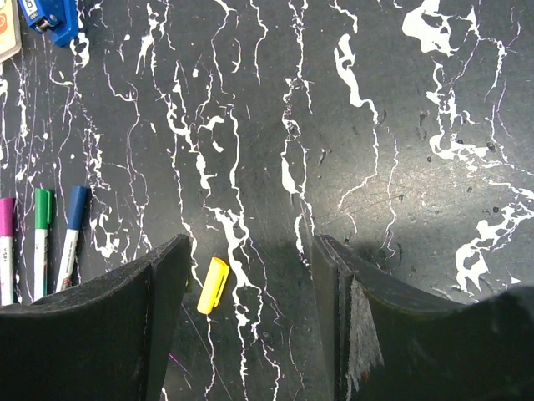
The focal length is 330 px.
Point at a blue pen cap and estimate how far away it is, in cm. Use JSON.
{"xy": [78, 194], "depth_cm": 30.3}
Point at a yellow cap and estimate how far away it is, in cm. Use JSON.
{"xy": [219, 271], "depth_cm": 24.3}
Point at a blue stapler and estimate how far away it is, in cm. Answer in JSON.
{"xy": [54, 16], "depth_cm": 31.2}
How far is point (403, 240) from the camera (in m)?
0.203
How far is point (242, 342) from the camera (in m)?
0.241
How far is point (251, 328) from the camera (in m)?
0.239
